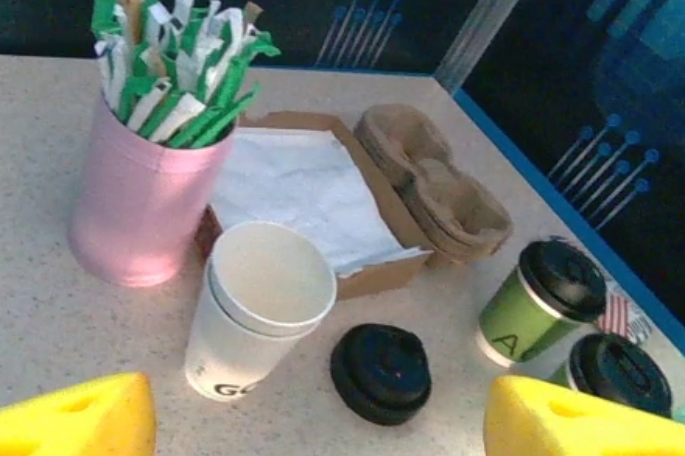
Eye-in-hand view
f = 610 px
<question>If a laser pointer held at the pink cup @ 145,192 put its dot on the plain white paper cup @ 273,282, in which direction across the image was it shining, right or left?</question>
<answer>right</answer>
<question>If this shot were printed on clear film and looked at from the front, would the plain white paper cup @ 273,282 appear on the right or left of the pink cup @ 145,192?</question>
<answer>right</answer>
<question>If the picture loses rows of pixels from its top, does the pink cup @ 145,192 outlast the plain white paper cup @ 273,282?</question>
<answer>no</answer>
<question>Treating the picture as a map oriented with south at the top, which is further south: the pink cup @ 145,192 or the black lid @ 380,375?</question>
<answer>the pink cup</answer>
